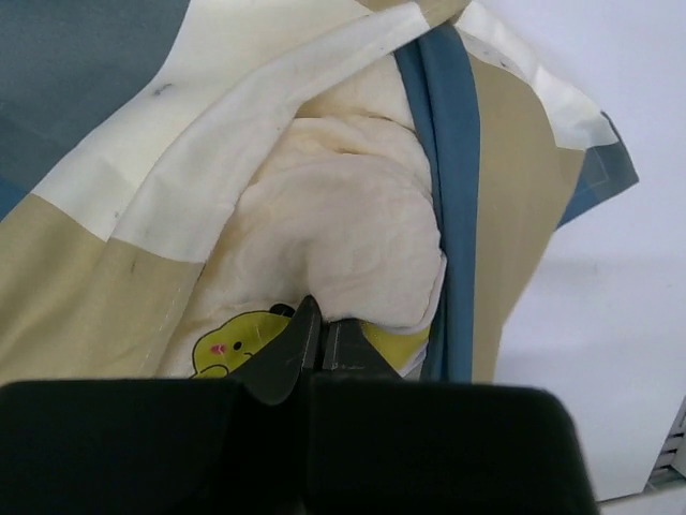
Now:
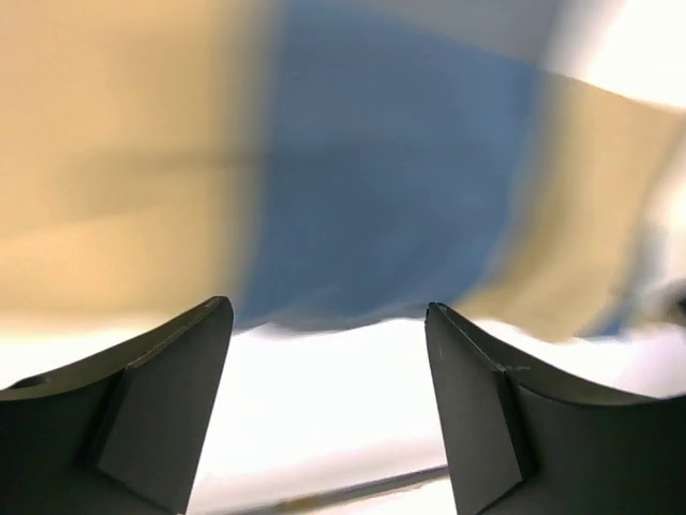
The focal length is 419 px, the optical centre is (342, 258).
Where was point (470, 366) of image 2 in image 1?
on the gripper
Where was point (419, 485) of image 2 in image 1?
out of view
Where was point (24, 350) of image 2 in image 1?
out of view
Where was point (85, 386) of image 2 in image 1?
on the gripper
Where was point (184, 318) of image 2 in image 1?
on the gripper
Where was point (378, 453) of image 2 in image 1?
out of view
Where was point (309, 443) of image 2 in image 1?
out of view
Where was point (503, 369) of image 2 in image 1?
on the gripper
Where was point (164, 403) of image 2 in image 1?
on the gripper
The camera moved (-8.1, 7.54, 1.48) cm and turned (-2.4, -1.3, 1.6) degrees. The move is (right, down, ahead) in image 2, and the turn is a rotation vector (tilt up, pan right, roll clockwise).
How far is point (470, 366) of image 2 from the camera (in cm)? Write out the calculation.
Match in image 1: it moves with the camera, so can't triangulate
Depth ~ 9.7 cm
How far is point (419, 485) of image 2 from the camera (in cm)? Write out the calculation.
Match in image 1: out of view, so can't triangulate
Depth ~ 44.5 cm
